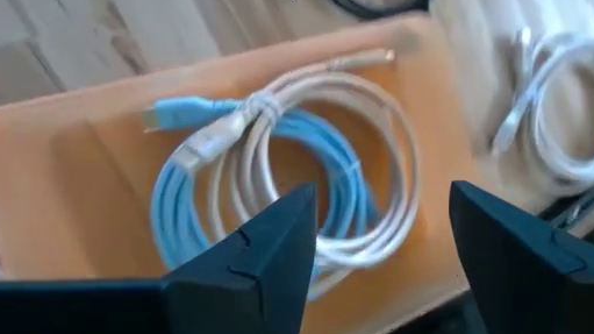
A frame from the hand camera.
How deep is the orange tray at (102, 120) relative to the fingertips, in the gripper's pointing direction, in millimeters? -> Roughly 127 mm
Which way should I jog the tool to line it up with the orange tray at (102, 120), left or right? -> Left
